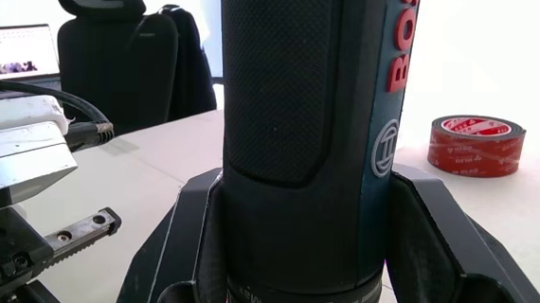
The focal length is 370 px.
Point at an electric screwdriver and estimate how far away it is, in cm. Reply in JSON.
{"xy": [320, 11], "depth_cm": 5.9}
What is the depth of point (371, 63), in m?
0.062
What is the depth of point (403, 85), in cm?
6.8
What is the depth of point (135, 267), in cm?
6.3
